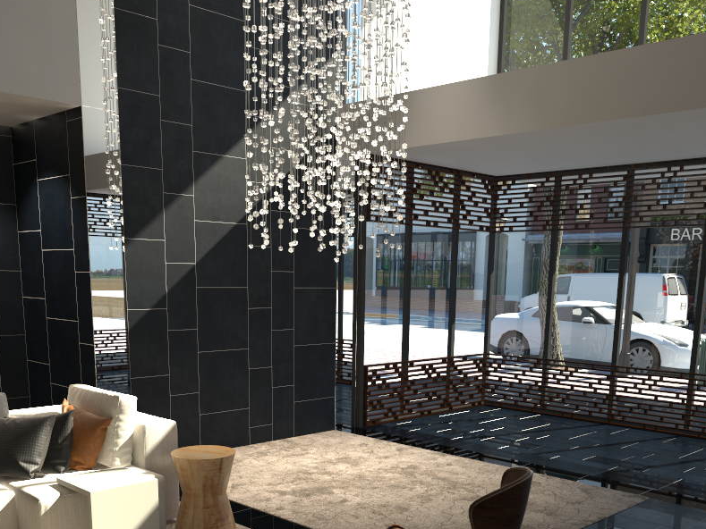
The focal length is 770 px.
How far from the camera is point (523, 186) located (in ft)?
31.3

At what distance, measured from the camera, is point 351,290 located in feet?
26.6

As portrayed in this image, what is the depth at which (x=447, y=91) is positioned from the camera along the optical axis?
7.42m

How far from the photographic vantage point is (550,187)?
30.2 ft

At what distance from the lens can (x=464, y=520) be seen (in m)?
4.90

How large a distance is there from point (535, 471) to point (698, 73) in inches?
126

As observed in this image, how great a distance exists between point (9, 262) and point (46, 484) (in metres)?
3.30

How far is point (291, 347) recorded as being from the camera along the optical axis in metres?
7.53

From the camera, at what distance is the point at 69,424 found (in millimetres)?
4523

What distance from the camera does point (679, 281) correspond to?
813 centimetres

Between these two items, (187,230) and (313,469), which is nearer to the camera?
(313,469)

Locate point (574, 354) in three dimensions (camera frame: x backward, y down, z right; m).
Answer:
(-8.92, 1.03, 2.56)

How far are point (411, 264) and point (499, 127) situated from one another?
213 cm

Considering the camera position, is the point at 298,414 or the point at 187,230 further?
the point at 298,414

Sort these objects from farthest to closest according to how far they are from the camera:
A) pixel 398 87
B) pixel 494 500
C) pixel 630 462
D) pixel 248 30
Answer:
1. pixel 398 87
2. pixel 630 462
3. pixel 248 30
4. pixel 494 500

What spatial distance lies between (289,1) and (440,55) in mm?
2735

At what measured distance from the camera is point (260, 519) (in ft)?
16.1

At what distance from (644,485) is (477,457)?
1.50 metres

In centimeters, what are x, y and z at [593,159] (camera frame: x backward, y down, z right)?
(-825, -103, 245)

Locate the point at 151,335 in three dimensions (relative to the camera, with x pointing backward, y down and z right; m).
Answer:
(-6.45, 0.59, -1.67)

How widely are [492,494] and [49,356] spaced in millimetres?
5181

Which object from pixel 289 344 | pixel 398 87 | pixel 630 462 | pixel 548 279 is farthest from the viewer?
pixel 548 279

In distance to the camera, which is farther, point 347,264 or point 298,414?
point 347,264
